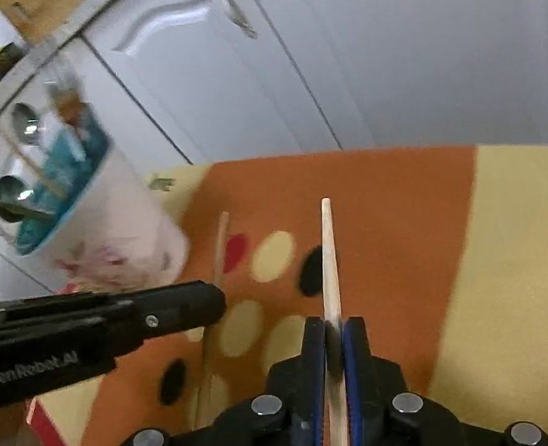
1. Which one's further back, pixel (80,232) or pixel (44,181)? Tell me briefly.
Pixel (44,181).
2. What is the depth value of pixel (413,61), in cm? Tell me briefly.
Around 48.1 cm.
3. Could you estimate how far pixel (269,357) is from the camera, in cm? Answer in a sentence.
That's 22.1 cm.
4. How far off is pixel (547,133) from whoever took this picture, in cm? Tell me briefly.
45.4 cm, roughly.
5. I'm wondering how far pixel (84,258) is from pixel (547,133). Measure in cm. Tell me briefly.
approx 60.5 cm
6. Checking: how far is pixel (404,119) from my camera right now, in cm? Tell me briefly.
58.2 cm from the camera.
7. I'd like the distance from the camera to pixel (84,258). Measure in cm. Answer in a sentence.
It's 25.3 cm away.
